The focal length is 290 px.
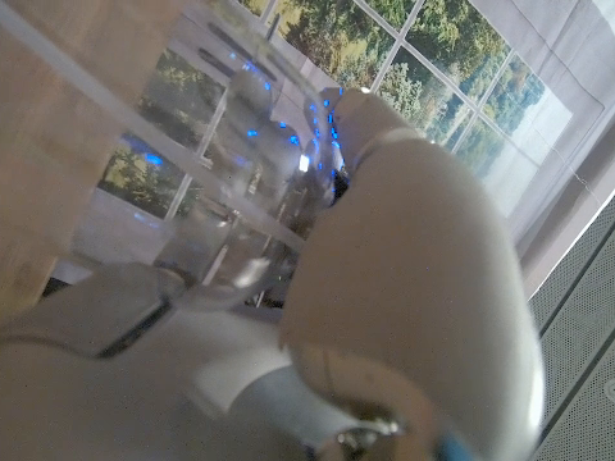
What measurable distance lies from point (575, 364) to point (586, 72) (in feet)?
3.243

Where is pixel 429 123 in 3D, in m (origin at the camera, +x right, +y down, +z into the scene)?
(0.228, -0.183, 0.527)

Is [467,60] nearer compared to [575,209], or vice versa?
[467,60]

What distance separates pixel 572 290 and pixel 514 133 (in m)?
0.964

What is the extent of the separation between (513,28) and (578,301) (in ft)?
3.580

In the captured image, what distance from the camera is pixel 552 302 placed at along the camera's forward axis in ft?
3.758

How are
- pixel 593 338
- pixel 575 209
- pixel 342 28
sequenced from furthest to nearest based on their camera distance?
pixel 593 338 > pixel 575 209 > pixel 342 28

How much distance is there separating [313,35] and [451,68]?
0.254m

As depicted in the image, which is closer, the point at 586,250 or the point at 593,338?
the point at 593,338

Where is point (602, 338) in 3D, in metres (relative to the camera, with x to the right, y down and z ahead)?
(1.078, 0.365, 0.972)

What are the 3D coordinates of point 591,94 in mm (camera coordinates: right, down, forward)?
(579, -257, 561)

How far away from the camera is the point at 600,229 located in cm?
112.0

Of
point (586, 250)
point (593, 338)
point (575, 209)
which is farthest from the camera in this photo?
point (586, 250)

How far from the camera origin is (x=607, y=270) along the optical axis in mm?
1044

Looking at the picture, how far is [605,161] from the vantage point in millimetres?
585

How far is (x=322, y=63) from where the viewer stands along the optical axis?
0.473 meters

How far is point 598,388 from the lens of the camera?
3.038 feet

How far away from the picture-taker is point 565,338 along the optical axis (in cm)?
106.1

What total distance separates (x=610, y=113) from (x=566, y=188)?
0.528ft

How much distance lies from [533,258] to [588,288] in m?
0.768

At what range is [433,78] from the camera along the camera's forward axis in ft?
1.669

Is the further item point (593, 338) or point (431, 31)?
point (593, 338)

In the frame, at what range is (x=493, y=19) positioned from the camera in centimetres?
50.1
